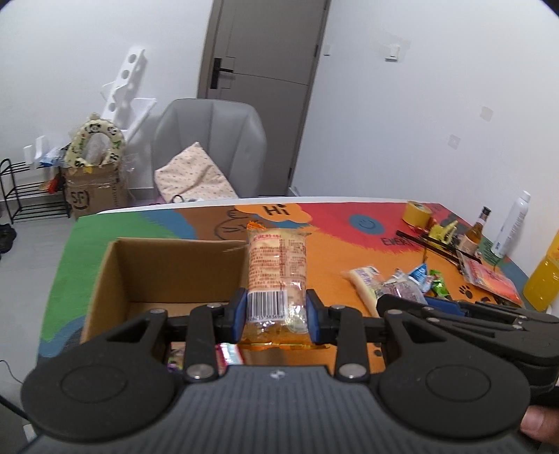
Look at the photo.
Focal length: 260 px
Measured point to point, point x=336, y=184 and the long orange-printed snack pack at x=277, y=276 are 5.3 ft apart.
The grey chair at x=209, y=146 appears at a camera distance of 3.4 ft.
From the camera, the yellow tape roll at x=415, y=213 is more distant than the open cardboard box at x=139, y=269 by 1.2 ft.
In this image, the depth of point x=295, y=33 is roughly 5.1 ft.
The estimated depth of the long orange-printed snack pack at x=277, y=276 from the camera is 0.5 ft.
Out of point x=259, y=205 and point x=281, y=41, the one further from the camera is point x=281, y=41.
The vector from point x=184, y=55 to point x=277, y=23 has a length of 2.3 ft.
